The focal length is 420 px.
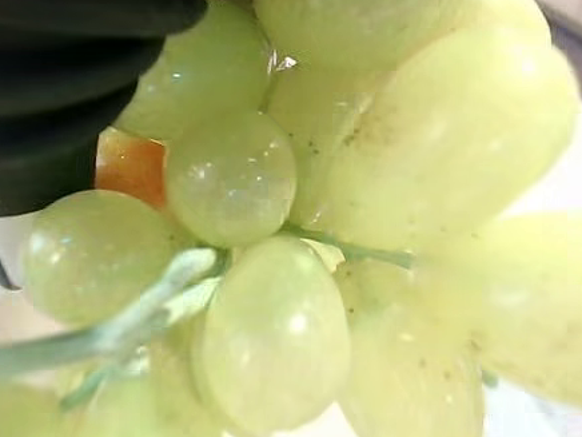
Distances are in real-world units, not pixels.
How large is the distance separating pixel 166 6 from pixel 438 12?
4.5 centimetres

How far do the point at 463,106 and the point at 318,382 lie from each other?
0.180ft

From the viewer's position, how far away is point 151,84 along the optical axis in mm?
77

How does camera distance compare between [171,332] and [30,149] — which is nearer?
[30,149]

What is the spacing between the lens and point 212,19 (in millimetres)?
79

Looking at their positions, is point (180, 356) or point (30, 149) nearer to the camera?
point (30, 149)

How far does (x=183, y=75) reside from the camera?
0.08m

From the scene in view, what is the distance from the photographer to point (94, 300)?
0.08m

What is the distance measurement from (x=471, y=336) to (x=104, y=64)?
0.255ft

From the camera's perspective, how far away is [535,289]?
0.07 meters

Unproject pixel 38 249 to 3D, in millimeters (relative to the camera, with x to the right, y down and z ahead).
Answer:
(-47, 6, 80)

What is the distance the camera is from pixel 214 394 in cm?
8.0

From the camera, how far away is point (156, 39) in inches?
2.54

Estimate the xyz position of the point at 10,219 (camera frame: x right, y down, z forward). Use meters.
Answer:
(-0.054, 0.000, 0.082)

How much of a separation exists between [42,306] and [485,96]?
0.09 metres

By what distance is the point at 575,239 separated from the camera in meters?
0.07
